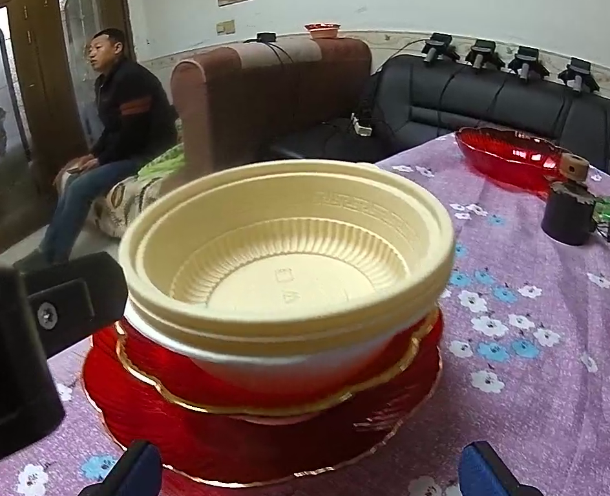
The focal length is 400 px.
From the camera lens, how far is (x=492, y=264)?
1.079 feet

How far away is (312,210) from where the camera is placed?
0.23m

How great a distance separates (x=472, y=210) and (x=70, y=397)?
424mm

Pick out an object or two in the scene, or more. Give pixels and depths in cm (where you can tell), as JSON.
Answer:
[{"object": "red plates", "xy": [265, 436]}, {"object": "cream bowls", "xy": [291, 261], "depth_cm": 22.3}]

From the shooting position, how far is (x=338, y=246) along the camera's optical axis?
22.7 centimetres

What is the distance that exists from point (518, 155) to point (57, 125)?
298.5 centimetres

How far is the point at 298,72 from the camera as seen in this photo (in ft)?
4.76

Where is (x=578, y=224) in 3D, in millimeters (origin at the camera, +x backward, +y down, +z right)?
(-355, -41, 290)

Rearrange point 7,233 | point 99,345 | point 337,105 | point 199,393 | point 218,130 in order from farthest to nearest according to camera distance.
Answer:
point 7,233, point 337,105, point 218,130, point 99,345, point 199,393

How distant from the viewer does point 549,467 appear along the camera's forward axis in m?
0.16

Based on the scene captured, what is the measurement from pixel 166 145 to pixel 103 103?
423 mm

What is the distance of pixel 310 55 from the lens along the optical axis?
147.1 cm

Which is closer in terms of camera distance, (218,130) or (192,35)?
(218,130)

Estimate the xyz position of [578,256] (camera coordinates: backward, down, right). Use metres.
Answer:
(-0.337, -0.006, 0.276)

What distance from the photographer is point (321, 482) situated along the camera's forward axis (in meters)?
0.17

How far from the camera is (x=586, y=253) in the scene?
344 millimetres

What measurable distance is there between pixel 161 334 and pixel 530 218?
0.43 metres

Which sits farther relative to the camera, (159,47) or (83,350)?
(159,47)
